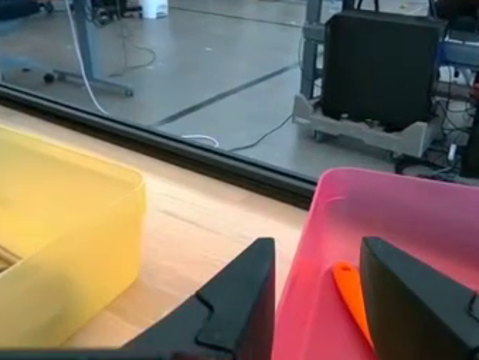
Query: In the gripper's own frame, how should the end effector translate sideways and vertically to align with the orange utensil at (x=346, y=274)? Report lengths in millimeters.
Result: In the gripper's frame, pointing the fingers straight at the orange utensil at (x=346, y=274) calls for a shift of 34 millimeters to the right and 98 millimeters down.
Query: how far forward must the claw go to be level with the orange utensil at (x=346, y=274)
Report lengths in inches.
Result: In the gripper's forward direction, the gap from the tips to the orange utensil at (x=346, y=274) measures 5.7 inches.
